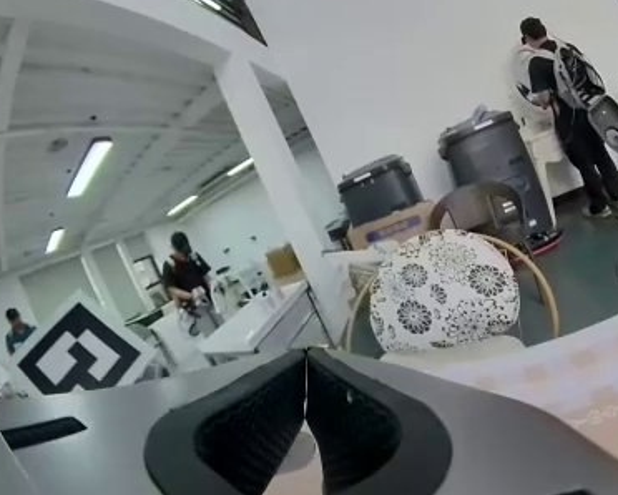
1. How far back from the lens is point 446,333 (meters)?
0.60 m
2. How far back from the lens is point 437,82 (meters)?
1.92 m
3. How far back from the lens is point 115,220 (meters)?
4.49 m
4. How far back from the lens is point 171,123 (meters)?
2.58 m
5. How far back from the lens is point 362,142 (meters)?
2.37 m
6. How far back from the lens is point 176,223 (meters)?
5.85 m
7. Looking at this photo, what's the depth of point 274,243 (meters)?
5.63 m
